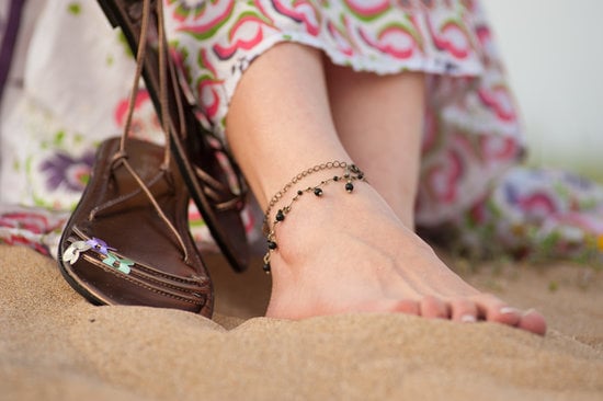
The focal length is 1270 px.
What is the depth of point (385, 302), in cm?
81.2
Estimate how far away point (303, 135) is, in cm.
93.0
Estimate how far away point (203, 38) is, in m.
1.006
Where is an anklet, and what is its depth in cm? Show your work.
Position in the image: (315, 190)
Edges: (264, 233), (345, 162)
Apparent size = √((345 − 264)² + (233 − 162)²) = 108 px
True size ≈ 7.8 cm
Distance = focal length × true size ÷ apparent size = 1270 × 7.8 ÷ 108 = 91.7 cm
